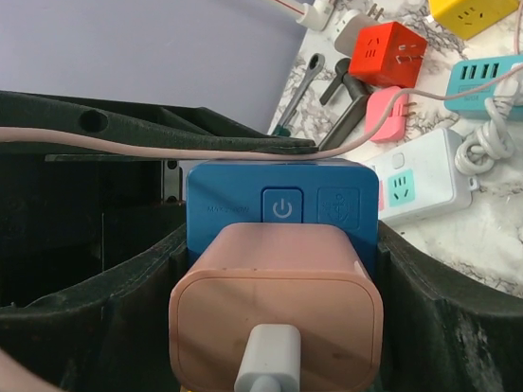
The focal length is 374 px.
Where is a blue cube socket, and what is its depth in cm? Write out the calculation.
Location: (223, 196)
Opposite edges: (186, 206), (377, 220)
Apparent size = √((377 - 186)² + (220 - 206)²) = 192 px
True size ≈ 5.9 cm
Depth = focal length × true size / apparent size = 374 × 5.9 / 192 = 11.5 cm
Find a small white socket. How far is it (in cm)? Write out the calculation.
Location: (424, 182)
Opposite edges: (408, 142), (433, 216)
Apparent size = √((433 - 408)² + (216 - 142)²) = 78 px
True size ≈ 8.0 cm
Depth = focal length × true size / apparent size = 374 × 8.0 / 78 = 38.4 cm
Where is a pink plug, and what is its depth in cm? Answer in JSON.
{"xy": [277, 301], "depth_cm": 8.0}
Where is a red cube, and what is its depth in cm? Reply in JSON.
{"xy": [388, 52], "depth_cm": 41.1}
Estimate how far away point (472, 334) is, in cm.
5.4
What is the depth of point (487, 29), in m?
0.38
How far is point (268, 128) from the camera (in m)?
0.80
